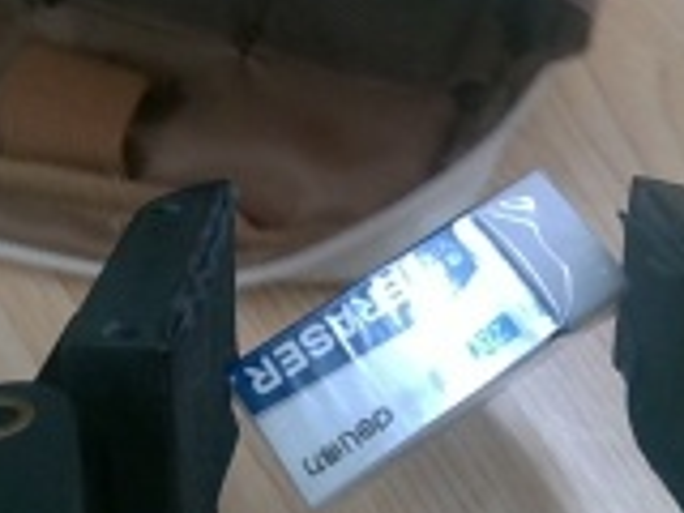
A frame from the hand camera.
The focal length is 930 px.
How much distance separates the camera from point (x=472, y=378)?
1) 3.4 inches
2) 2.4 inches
1
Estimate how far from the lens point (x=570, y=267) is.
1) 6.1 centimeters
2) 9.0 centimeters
2
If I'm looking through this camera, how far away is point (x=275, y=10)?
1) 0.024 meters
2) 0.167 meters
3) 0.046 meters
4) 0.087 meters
2
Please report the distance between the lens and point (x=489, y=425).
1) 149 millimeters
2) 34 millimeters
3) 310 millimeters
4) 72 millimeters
1
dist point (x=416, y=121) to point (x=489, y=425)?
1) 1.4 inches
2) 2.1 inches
2
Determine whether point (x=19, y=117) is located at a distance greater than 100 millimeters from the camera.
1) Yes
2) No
1
